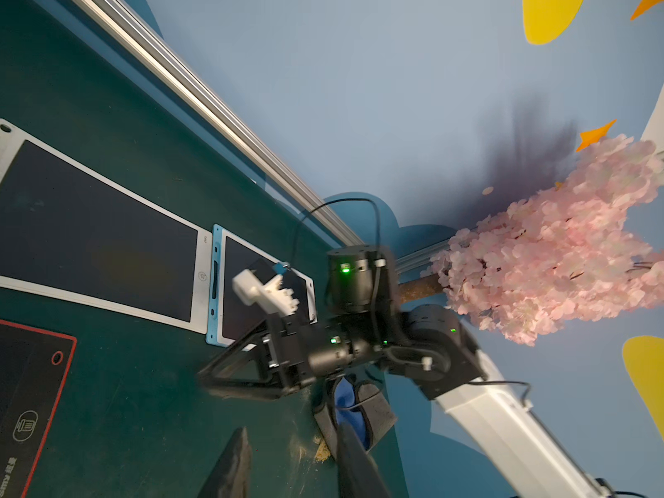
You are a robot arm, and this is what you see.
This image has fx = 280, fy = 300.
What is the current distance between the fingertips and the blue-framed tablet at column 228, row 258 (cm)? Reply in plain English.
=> Looks like 36.5 centimeters.
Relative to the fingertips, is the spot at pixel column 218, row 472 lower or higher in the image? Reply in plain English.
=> The spot at pixel column 218, row 472 is lower in the image.
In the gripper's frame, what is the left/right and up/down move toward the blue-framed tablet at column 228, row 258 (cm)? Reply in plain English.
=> The gripper should go 10.4 centimeters to the left and 10.3 centimeters down.
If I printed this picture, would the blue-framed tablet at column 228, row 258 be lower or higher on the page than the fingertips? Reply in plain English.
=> The blue-framed tablet at column 228, row 258 is higher in the picture.
